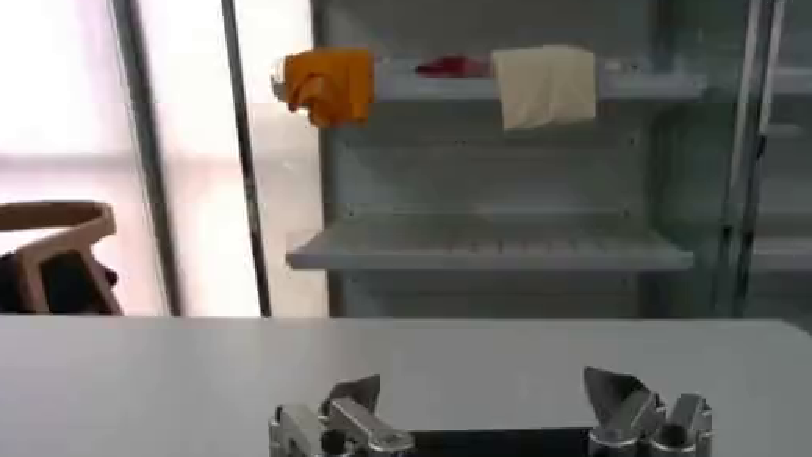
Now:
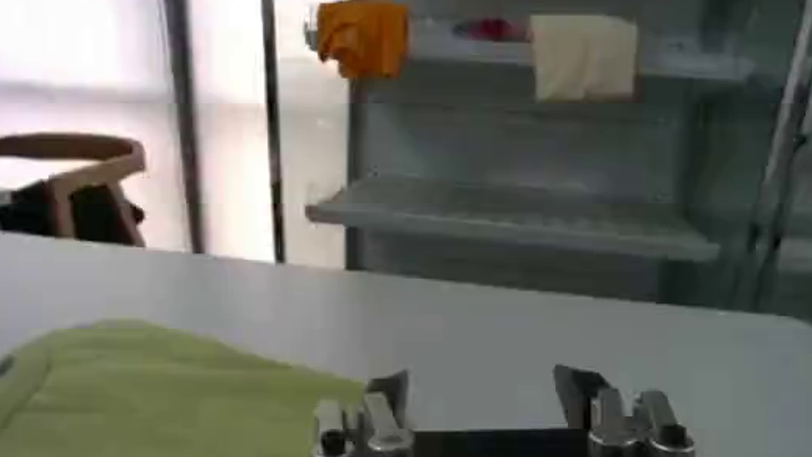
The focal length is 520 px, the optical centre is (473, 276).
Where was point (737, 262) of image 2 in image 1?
[712, 266]
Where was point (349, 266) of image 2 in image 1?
[333, 310]
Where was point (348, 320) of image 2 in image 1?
[348, 364]
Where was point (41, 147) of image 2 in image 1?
[8, 219]
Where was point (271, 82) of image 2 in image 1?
[243, 136]
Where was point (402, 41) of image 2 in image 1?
[369, 85]
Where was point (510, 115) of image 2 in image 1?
[479, 146]
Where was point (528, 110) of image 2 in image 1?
[495, 140]
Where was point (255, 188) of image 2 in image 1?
[231, 240]
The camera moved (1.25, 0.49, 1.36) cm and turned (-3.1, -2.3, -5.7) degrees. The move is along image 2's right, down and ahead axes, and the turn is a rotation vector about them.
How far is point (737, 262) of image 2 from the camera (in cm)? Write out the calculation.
Same point in image 1: (712, 266)
Lens distortion: small
Corrected for the turn = (712, 266) rotated by (3.1, 2.3, 5.7) degrees = (739, 263)
Parallax in x = 739 - 737 = 2 px, too small to triangulate
Depth ≈ 104.9 cm
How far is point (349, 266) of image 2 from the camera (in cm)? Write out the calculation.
Same point in image 1: (333, 310)
Lens distortion: small
Corrected for the turn = (333, 310) rotated by (3.1, 2.3, 5.7) degrees = (354, 269)
Parallax in x = 354 - 349 = 5 px, too small to triangulate
Depth ≈ 158.6 cm
